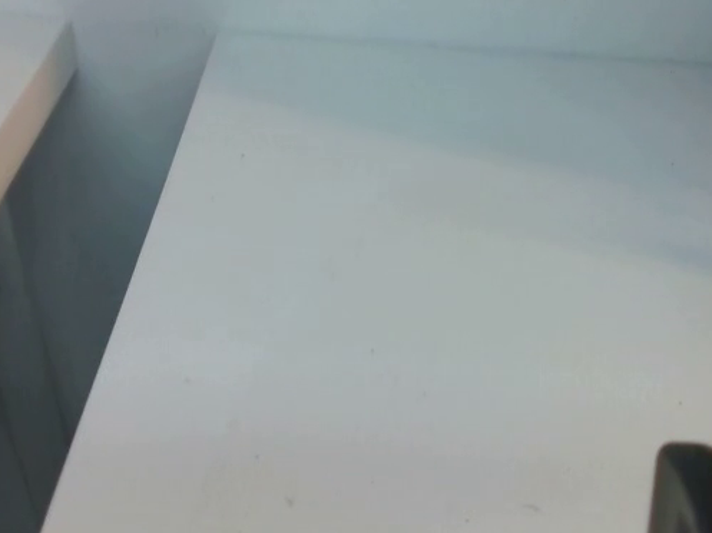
Operator: Where along the depth axis is the spot at pixel (290, 274), counting from the camera (inches)? Tell me briefly.
Robot: From where the picture was taken, the spot at pixel (290, 274) is about 15.9 in away.
Operator: Where along the depth axis is the spot at pixel (302, 277), counting from the camera (inches)? Tell me briefly.
Robot: From where the picture was taken, the spot at pixel (302, 277) is about 15.8 in away.
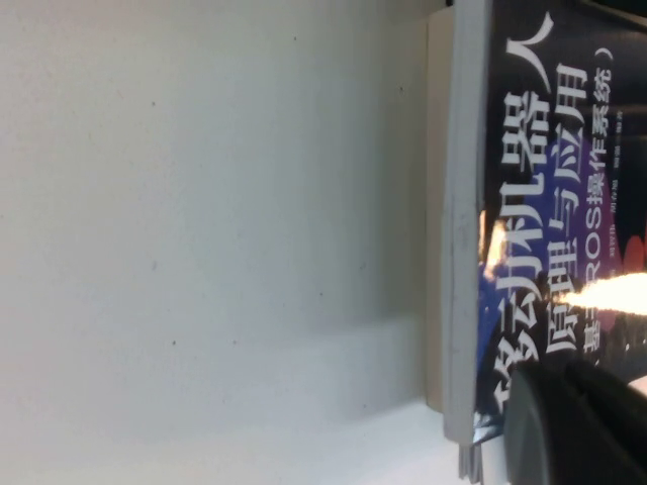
Operator: Where along the depth axis is the spot at pixel (358, 200), counting from the camera (inches)? Tell me briefly.
Robot: From where the picture was taken, the spot at pixel (358, 200) is about 9.9 in away.
Operator: Where along the depth axis is the spot at pixel (222, 113), counting from the camera (inches)? Tell me briefly.
Robot: From where the picture was taken, the spot at pixel (222, 113) is about 8.2 in away.
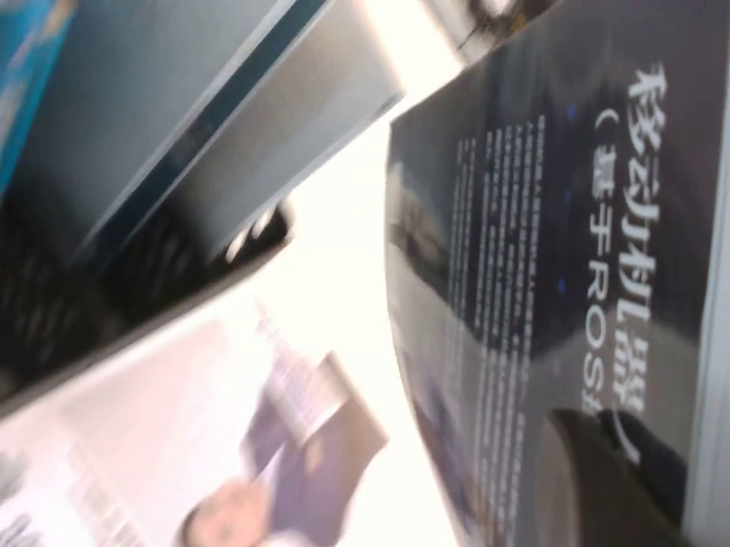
Operator: Where along the depth axis is the spot at pixel (656, 196), counting from the camera (inches)? Tell me briefly.
Robot: From where the picture was taken, the spot at pixel (656, 196) is about 3.8 in away.
Operator: Where along the depth axis is the spot at pixel (316, 392), counting from the camera (inches)? Tell me briefly.
Robot: From where the picture was taken, the spot at pixel (316, 392) is about 21.9 in away.
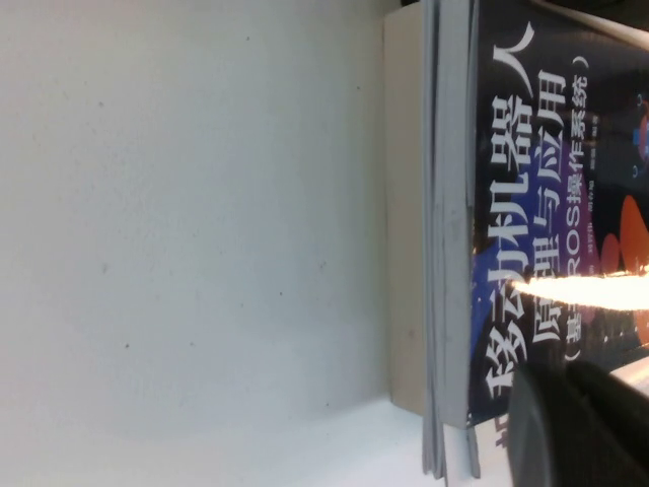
Operator: Where along the depth axis is the spot at pixel (113, 269), counting from the camera (inches)? Tell me briefly.
Robot: From where the picture was taken, the spot at pixel (113, 269) is about 7.3 in away.
Operator: Where along the depth axis is the spot at pixel (240, 306), counting from the camera (inches)? Tell me briefly.
Robot: From where the picture was taken, the spot at pixel (240, 306) is about 8.7 in away.
